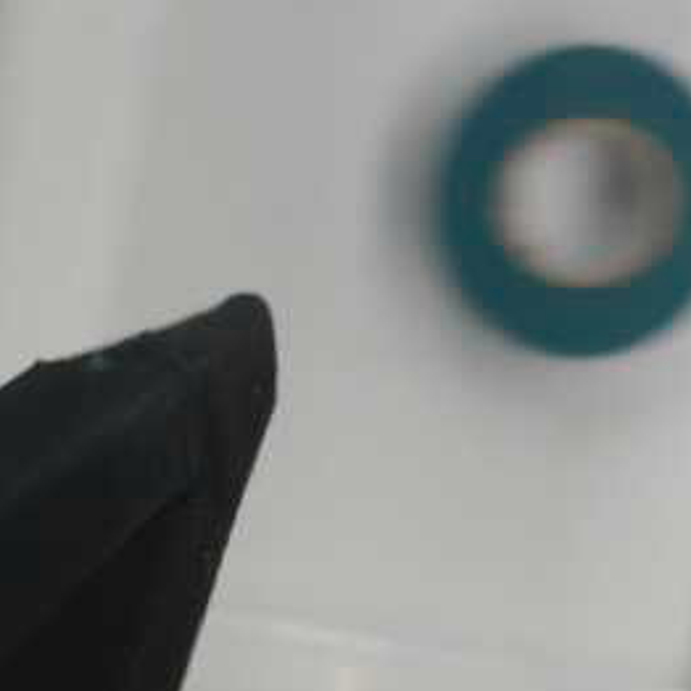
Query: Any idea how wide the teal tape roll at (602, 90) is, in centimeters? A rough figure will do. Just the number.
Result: 7
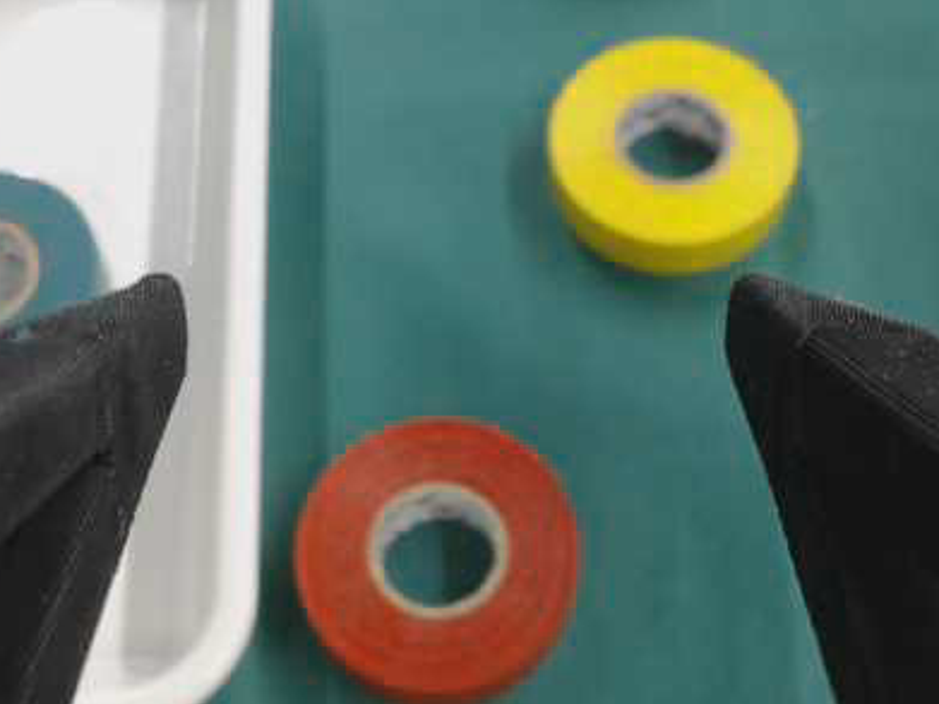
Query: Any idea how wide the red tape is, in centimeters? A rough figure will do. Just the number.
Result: 8
